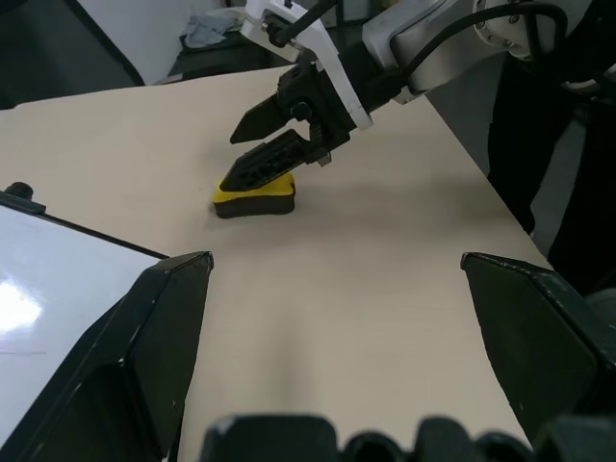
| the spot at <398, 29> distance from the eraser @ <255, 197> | 16.8 centimeters |
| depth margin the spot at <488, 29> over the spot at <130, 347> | 18.0 centimeters |
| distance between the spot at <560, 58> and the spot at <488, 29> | 4.9 centimeters |
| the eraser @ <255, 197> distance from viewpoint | 32.8 centimeters |
